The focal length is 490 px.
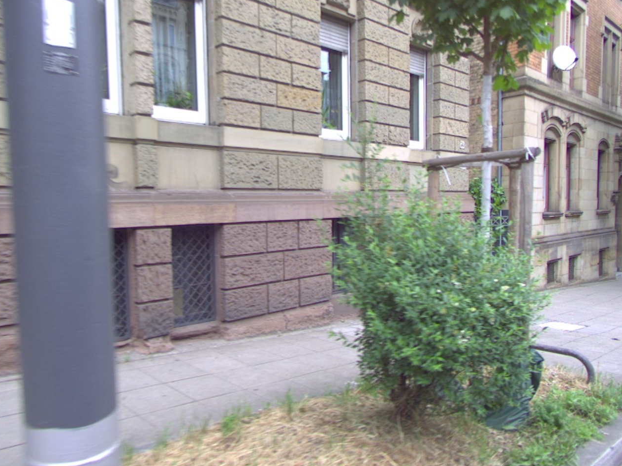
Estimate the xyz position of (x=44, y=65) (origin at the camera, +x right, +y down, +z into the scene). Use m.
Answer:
(-0.91, -0.55, 1.58)

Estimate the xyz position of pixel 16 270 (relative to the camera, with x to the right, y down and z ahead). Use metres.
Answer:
(-2.58, 0.31, 3.99)

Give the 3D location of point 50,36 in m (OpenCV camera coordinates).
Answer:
(-0.87, -0.64, 1.54)

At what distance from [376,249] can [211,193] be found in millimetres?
3053

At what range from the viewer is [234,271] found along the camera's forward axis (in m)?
5.81

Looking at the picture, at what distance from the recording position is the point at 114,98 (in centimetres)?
172

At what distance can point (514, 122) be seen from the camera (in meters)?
12.7

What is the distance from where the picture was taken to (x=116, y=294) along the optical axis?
499cm

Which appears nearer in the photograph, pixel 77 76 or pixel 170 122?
pixel 77 76

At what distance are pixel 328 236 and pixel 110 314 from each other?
3.25 m

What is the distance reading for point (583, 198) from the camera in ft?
51.8

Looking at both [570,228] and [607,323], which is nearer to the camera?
[607,323]

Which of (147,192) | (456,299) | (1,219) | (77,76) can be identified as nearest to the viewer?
(77,76)

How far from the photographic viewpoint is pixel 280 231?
646 cm

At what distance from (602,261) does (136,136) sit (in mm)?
16444

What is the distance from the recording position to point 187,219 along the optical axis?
5279 millimetres

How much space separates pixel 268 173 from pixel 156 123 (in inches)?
67.1

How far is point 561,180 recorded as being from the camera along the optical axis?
14.6m

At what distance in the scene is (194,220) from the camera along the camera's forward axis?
535 cm

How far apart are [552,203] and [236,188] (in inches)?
456

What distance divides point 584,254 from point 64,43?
1684 centimetres

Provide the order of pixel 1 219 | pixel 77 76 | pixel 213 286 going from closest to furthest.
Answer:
pixel 77 76 < pixel 1 219 < pixel 213 286

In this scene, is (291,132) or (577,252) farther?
(577,252)
